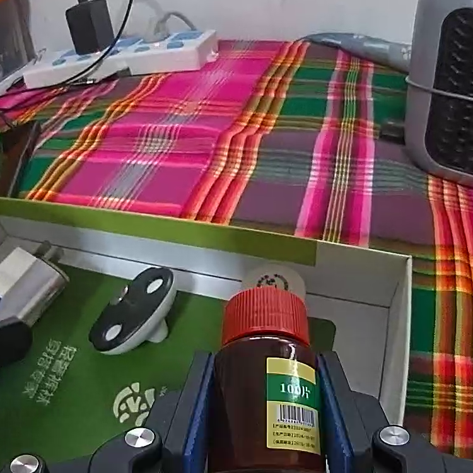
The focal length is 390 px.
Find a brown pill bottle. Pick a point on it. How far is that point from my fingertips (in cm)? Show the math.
Where the fingertips would meet: pixel (265, 372), depth: about 12.9 cm
Brown pill bottle: pixel (265, 444), depth: about 8.2 cm
Forward = object depth - fingertip depth = 8.2 - 12.9 = -4.7 cm
Right of the fingertips: about 0.0 cm
Down from the fingertips: about 0.4 cm
Total distance = sqrt(forward^2 + right^2 + down^2) = sqrt((-4.7)^2 + 0.0^2 + 0.4^2) = 4.7 cm
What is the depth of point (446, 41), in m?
0.160
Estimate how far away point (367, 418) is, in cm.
8.6
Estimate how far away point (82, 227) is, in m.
0.184
